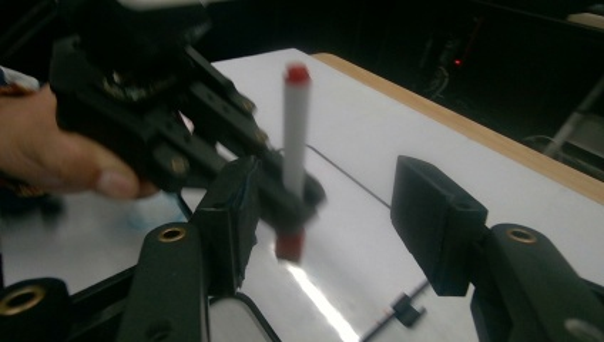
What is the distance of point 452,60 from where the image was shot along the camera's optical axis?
6.121 ft

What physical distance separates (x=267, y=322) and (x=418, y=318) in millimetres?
107

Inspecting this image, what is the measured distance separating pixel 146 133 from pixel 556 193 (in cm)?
42.6

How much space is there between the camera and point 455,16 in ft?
5.76

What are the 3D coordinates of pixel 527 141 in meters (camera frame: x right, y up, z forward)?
(1.170, 0.150, 1.589)

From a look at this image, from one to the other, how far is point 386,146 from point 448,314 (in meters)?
0.22

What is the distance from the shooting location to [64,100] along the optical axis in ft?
0.47

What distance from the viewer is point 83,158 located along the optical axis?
147 millimetres

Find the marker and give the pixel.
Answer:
(295, 136)

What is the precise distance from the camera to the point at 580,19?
0.94 meters

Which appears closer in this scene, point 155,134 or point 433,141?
point 155,134

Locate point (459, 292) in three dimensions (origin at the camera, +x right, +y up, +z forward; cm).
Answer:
(4.1, -3.1, 7.9)

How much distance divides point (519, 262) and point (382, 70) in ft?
5.74

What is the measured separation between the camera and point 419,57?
175.1 centimetres

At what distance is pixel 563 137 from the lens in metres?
1.44

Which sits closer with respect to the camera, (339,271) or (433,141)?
(339,271)

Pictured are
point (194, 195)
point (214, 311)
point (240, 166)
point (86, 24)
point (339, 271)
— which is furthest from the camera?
point (194, 195)

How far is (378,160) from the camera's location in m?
0.37
